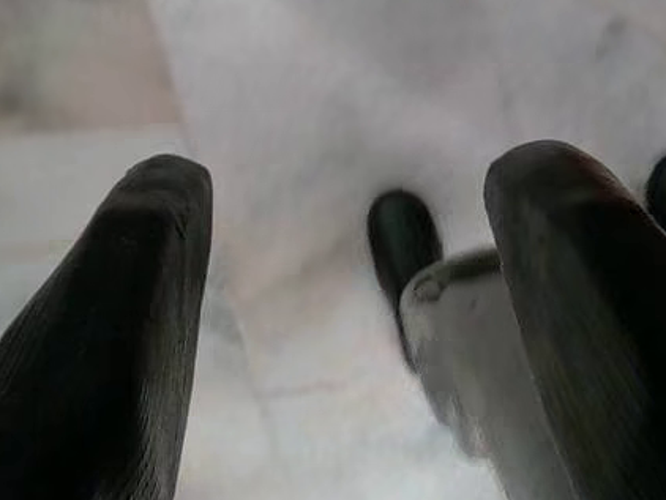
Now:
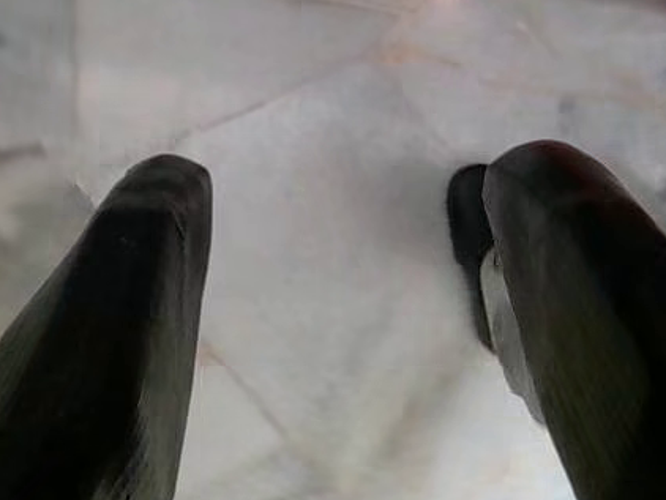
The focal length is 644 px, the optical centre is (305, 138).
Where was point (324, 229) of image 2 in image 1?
[336, 43]
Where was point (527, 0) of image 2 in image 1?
out of view
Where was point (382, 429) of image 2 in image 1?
[305, 252]
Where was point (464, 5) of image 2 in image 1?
out of view
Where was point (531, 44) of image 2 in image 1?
out of view
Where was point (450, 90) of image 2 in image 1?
out of view
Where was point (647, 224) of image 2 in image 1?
on the gripper
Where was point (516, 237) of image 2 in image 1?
on the gripper
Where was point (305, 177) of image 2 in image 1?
out of view
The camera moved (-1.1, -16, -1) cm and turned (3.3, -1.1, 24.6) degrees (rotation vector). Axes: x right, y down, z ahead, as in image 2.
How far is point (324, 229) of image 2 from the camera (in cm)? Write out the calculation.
Same point in image 1: (336, 43)
Lens distortion: small
With the camera's turn undone = (336, 43) rotated by (-3.3, 1.1, -24.6) degrees = (313, 73)
Shift in y = 73 - 229 = -156 px
Pixels from centre = 73 - 138 = -65 px
Depth = (focal length · move down - pixels from centre · move ahead) / shift = (644 · (-16) - (-65) · (-1)) / (-156) = (-10304 - 65) / (-156) = -10369 / (-156) = 66.5 cm
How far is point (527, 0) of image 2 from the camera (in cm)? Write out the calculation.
Same point in image 1: out of view, so can't triangulate
Depth by eye ≈ 64.3 cm
